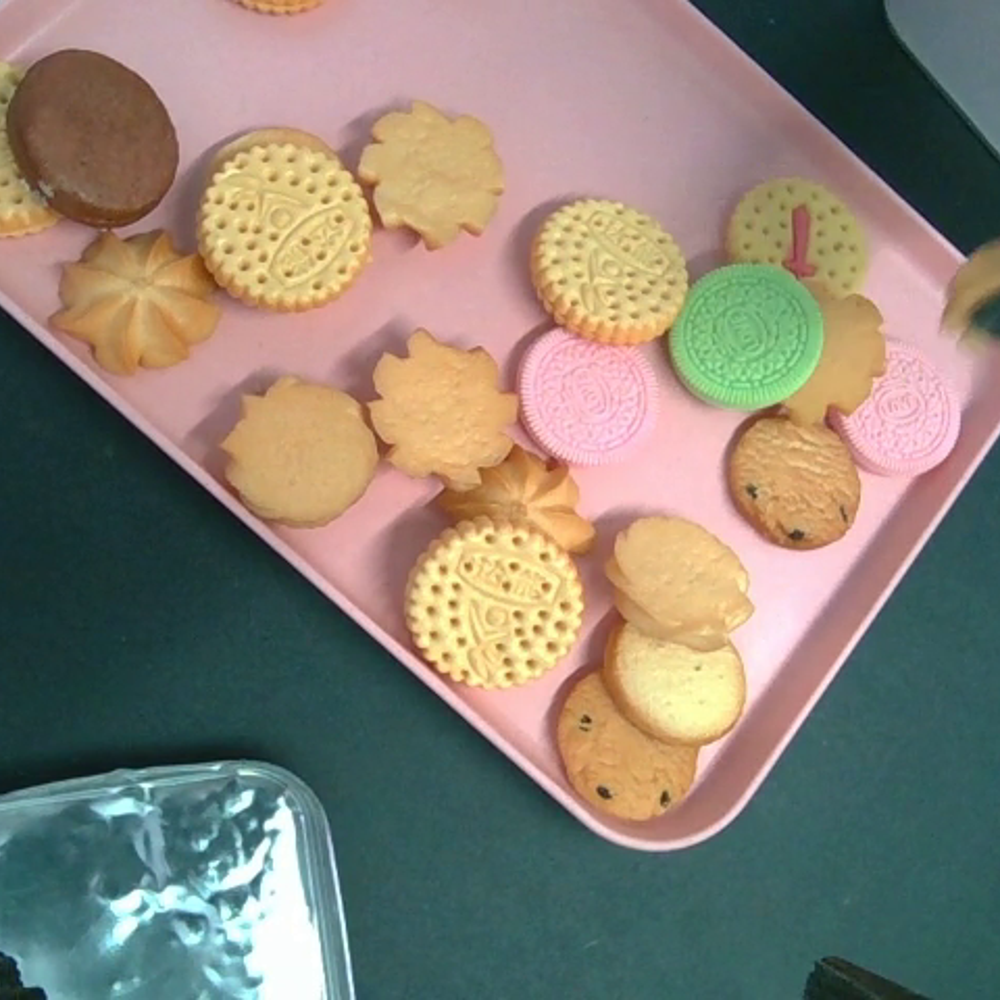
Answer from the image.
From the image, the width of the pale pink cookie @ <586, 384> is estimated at 1.6 in.
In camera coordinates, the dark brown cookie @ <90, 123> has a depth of 9.2 in.
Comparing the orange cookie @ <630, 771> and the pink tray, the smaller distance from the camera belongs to the orange cookie.
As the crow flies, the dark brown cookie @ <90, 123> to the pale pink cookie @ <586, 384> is 6.0 in.
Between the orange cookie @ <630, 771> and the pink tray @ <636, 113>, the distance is 8.1 in.
